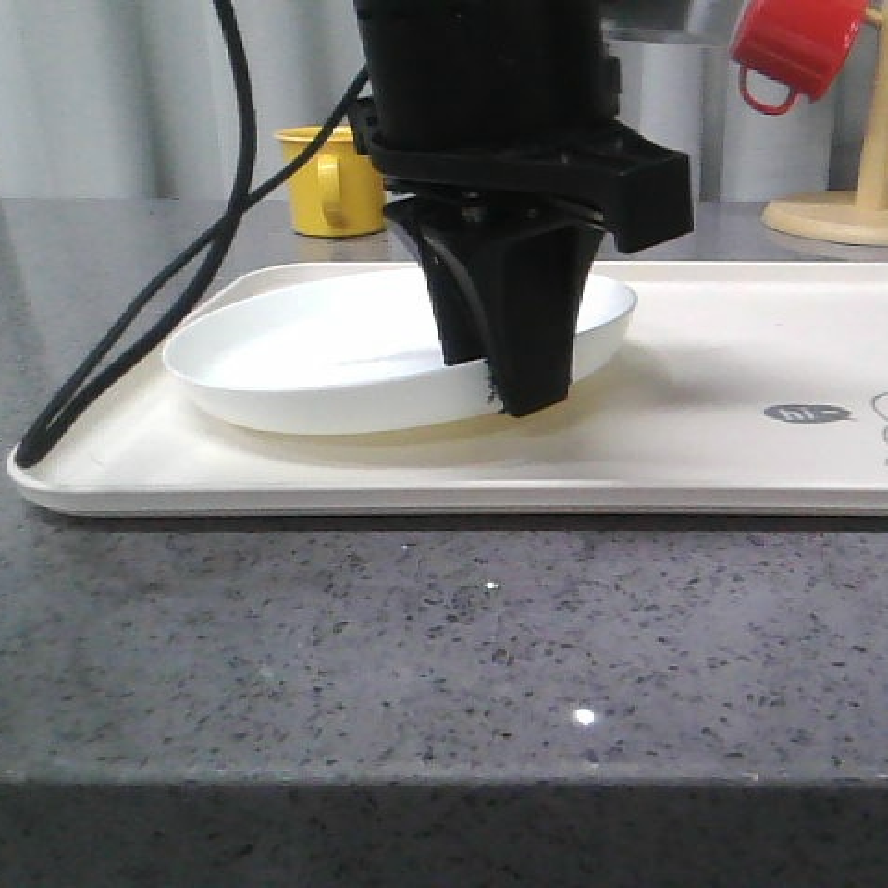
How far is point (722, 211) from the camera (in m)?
0.801
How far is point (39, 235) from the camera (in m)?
0.786
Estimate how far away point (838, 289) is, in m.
0.498
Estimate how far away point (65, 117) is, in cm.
74.6
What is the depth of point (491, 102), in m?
0.232
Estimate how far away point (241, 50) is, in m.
0.724
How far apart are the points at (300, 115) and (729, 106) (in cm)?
36.1
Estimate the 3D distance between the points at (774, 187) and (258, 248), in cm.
44.5
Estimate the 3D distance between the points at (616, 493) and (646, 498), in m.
0.009
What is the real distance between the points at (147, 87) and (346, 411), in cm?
66.9
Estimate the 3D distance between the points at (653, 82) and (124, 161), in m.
0.447
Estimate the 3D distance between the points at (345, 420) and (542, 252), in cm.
8.2
